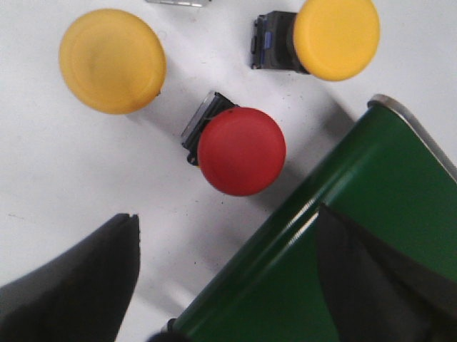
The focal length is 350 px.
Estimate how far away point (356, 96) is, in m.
0.235
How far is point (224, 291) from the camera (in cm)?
16.9
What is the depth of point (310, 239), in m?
0.169
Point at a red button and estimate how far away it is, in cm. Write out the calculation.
Location: (241, 145)
Edges: (210, 182), (273, 120)
Apparent size = √((273 - 210)² + (182 - 120)²) = 88 px
Actual size ≈ 3.8 cm
Distance from the camera = focal length · actual size / apparent size = 350 · 3.8 / 88 = 15.1 cm
